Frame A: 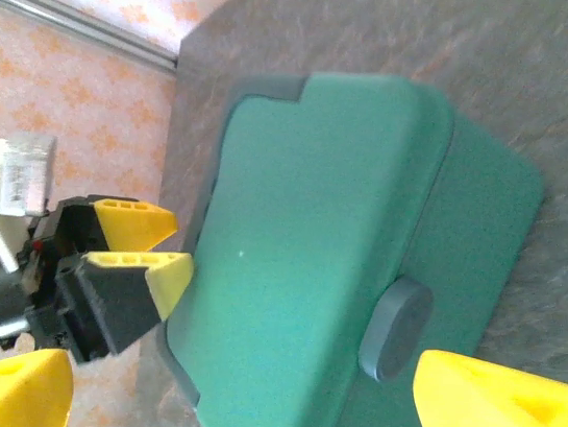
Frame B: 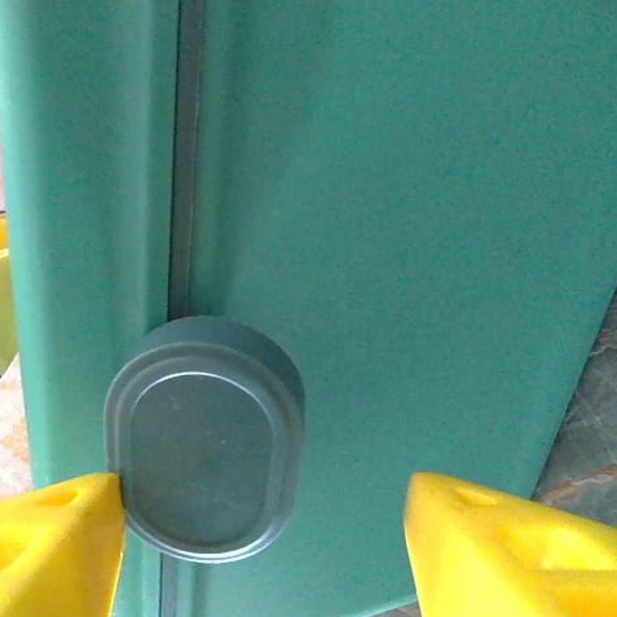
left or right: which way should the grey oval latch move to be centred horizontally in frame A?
left
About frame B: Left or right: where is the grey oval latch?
left
